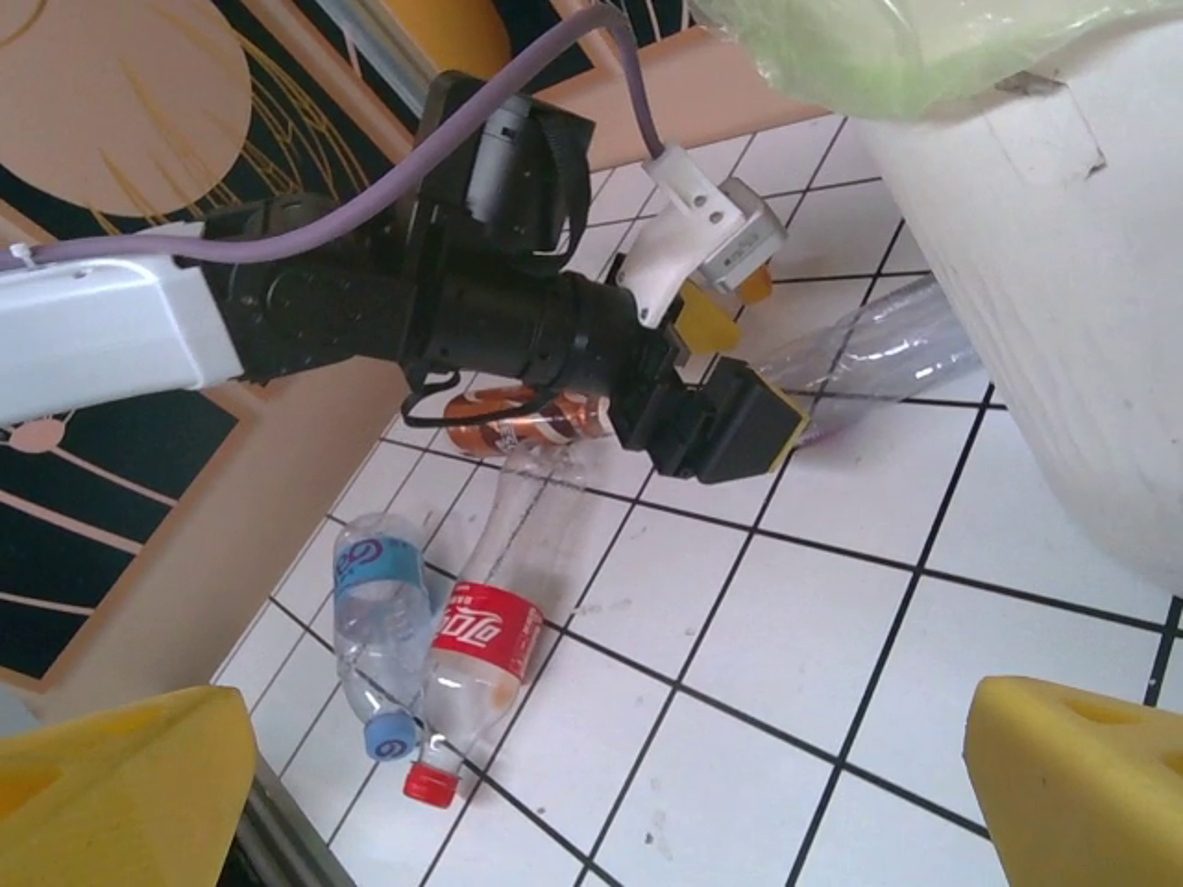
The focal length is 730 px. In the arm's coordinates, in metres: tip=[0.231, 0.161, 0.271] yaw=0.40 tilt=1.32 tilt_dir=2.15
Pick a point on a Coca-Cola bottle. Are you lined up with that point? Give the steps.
Coca-Cola bottle: pixel (490, 623)
Spot straight below the gripper: below the picture
Error right in the picture ~ -0.220 m
Error up in the picture ~ 0.205 m
Picture right, in the arm's axes = (cos(yaw), sin(yaw)) = (cos(0.40), sin(0.40)) = (0.921, 0.389)
Picture up, in the arm's axes = (-sin(yaw), cos(yaw)) = (-0.389, 0.921)
Move = error right * picture right + error up * picture up = -0.220 * (0.921, 0.389) + 0.205 * (-0.389, 0.921) = (-0.282, 0.103) m
Goal = tip + move = (0.231, 0.161) + (-0.282, 0.103) = (-0.051, 0.264) m
Length of the move = sqrt((-0.282)**2 + 0.103**2) = 0.300 m
Lined up (within 0.02 m)? 0.300 >= 0.02, so no
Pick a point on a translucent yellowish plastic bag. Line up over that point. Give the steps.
Translucent yellowish plastic bag: pixel (853, 56)
Spot straight below the gripper: below the picture
Error right in the picture ~ 0.068 m
Error up in the picture ~ 0.120 m
Picture right, in the arm's axes = (cos(yaw), sin(yaw)) = (cos(0.40), sin(0.40)) = (0.921, 0.389)
Picture up, in the arm's axes = (-sin(yaw), cos(yaw)) = (-0.389, 0.921)
Move = error right * picture right + error up * picture up = 0.068 * (0.921, 0.389) + 0.120 * (-0.389, 0.921) = (0.016, 0.137) m
Goal = tip + move = (0.231, 0.161) + (0.016, 0.137) = (0.247, 0.298) m
Length of the move = sqrt(0.016**2 + 0.137**2) = 0.138 m
Already lined up (within 0.02 m)? 0.138 >= 0.02, so no
